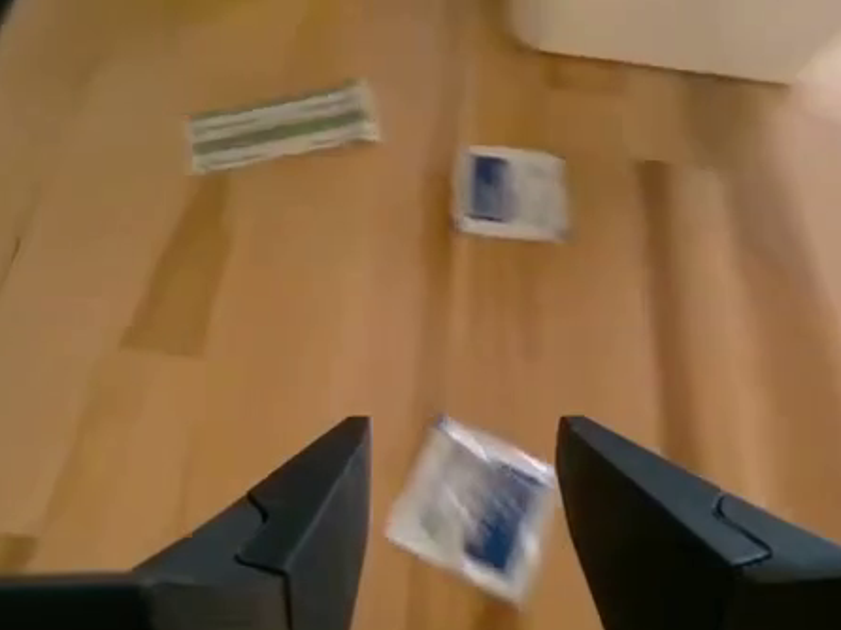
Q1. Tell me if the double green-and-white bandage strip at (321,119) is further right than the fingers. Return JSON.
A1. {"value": false}

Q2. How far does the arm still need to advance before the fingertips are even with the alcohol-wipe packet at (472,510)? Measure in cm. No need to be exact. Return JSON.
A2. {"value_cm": 9}

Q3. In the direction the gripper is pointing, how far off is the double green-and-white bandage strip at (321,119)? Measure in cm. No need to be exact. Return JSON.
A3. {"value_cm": 21}

